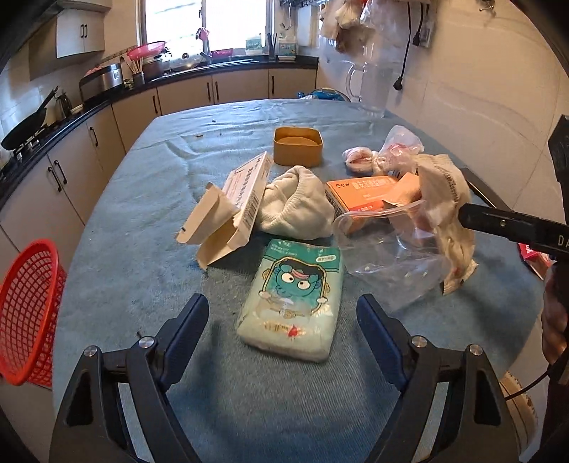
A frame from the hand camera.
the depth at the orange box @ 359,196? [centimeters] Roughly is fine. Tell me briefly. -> Its depth is about 19 cm.
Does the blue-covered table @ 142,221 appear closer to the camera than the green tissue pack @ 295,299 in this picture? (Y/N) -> N
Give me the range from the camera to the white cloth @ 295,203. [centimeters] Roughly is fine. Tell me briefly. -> It's about 15 cm away.
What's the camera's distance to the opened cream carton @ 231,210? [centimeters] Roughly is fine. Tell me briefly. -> 14 cm from the camera.
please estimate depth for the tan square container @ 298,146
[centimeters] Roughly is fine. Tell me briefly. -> 25 cm, roughly.
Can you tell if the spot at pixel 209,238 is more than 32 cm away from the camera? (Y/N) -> N
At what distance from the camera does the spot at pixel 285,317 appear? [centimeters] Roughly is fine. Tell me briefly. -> That's 12 cm.
